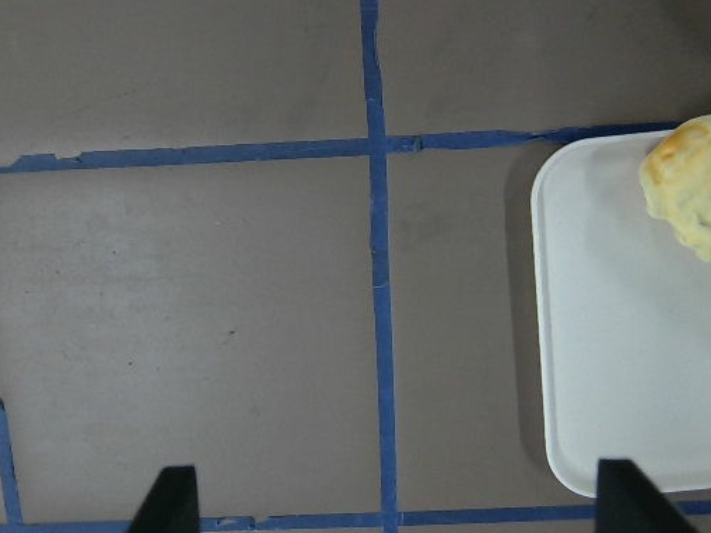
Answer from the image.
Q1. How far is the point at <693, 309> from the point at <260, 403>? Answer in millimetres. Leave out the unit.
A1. 271

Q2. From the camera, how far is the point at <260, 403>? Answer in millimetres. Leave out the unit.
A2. 415

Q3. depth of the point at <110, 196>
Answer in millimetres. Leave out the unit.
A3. 388

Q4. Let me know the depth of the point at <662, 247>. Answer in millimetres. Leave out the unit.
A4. 388

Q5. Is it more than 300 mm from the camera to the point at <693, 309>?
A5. Yes.

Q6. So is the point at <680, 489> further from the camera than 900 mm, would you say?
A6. No.

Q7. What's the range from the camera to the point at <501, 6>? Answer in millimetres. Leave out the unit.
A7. 363

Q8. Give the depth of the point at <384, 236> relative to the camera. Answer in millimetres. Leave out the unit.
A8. 391

